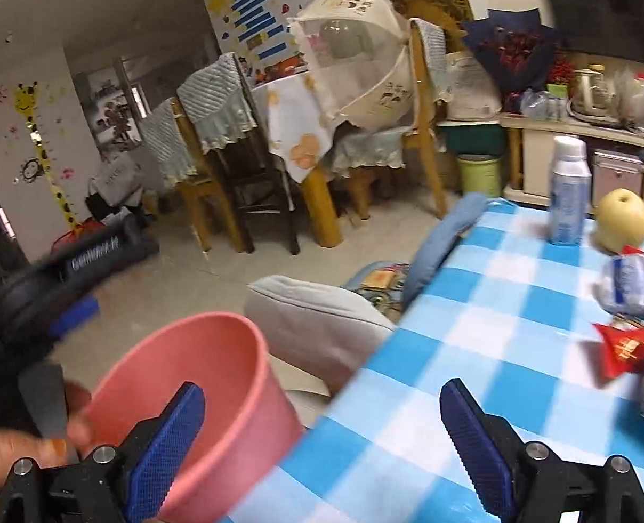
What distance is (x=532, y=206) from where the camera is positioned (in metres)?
1.23

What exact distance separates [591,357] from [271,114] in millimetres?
1230

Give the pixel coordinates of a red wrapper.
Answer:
(627, 346)

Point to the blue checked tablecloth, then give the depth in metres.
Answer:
(457, 348), 0.264 metres

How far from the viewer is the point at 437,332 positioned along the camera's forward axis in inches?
11.37

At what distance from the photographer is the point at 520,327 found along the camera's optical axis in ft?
0.85

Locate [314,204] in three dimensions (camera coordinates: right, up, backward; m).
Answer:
(-0.034, 0.248, -1.427)

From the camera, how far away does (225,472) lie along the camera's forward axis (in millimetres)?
176

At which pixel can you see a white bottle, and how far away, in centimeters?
(569,191), 30.3 centimeters

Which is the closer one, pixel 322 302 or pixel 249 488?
pixel 249 488

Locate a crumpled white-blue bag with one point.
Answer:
[637,282]

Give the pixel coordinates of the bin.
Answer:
(211,402)

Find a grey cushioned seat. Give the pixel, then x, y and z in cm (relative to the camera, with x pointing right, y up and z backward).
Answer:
[317, 317], at (-0.5, -6.3, -36.7)

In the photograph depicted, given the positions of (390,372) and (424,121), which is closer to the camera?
(390,372)

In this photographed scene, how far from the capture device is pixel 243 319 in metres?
0.29

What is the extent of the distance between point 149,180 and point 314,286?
10.924ft

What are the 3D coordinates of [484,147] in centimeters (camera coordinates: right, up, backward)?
(73.7, 54.0, -131.9)

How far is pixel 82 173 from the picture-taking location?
249.5cm

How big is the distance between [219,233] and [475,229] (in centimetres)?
196.8

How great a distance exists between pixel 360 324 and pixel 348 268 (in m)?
1.00

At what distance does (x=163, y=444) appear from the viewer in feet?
0.24

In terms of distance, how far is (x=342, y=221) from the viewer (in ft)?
5.61

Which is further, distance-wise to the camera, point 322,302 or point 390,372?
point 322,302
